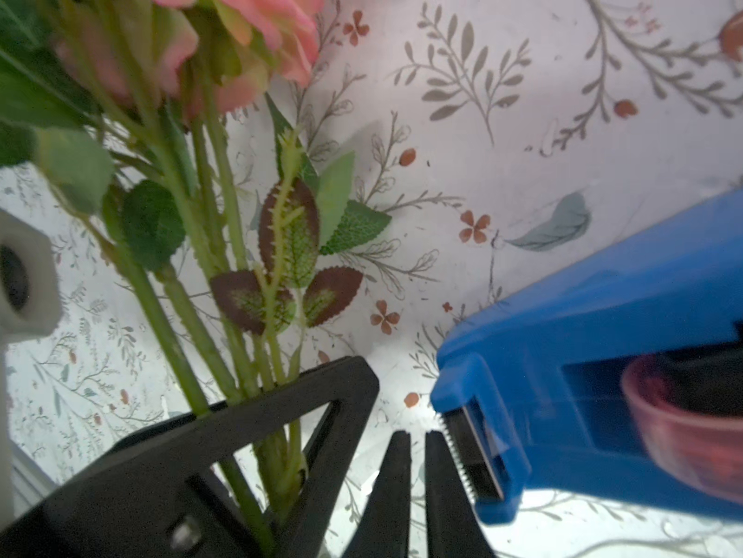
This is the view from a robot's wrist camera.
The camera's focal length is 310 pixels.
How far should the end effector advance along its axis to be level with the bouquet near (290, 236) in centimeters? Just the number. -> 3.7
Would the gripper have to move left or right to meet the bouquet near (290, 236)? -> left
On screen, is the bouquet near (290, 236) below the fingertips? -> no
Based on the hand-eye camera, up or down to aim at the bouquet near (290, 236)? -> up
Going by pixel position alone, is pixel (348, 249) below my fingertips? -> no
